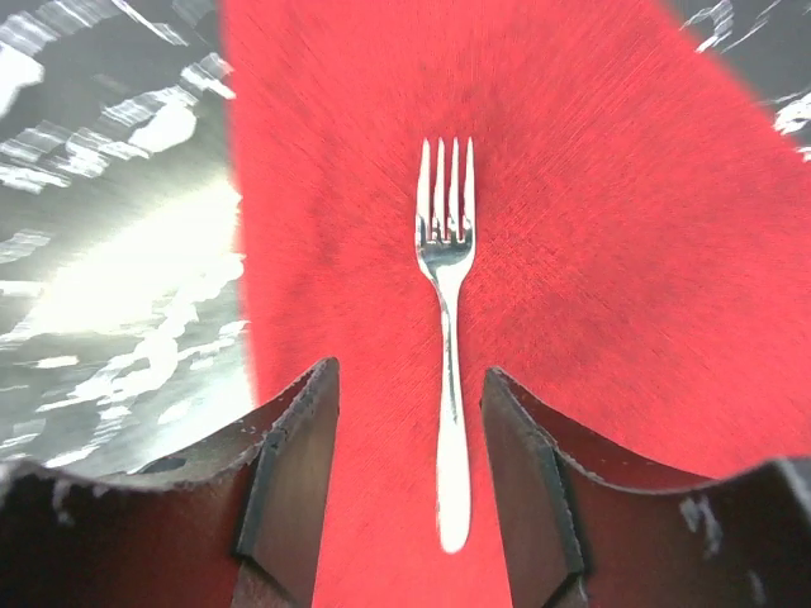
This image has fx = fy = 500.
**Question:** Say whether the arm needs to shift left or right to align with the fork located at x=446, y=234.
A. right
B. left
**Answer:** A

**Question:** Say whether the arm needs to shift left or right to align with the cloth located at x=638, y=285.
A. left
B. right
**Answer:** B

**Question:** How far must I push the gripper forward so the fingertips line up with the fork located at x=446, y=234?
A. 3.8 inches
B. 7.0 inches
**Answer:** A

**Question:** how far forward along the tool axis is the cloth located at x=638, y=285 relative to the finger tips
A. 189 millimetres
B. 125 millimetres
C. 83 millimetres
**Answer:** C

